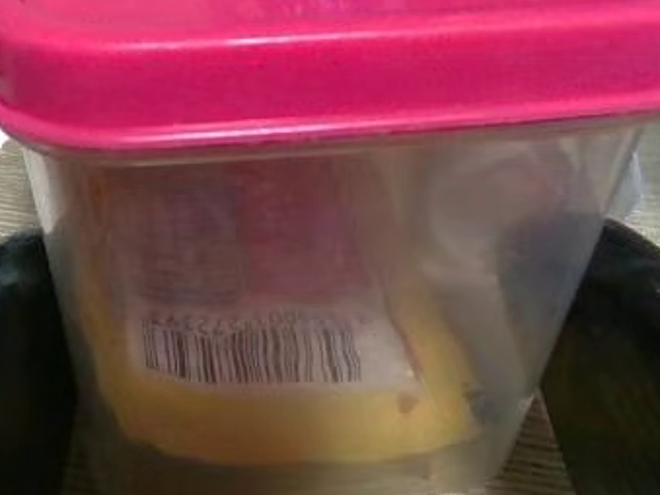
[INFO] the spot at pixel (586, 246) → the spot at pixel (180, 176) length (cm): 4
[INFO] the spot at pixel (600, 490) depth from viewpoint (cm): 8
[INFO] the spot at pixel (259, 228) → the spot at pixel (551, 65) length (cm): 3
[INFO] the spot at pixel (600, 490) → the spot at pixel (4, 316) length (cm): 6
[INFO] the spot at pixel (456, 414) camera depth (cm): 9
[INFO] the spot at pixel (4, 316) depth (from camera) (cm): 7
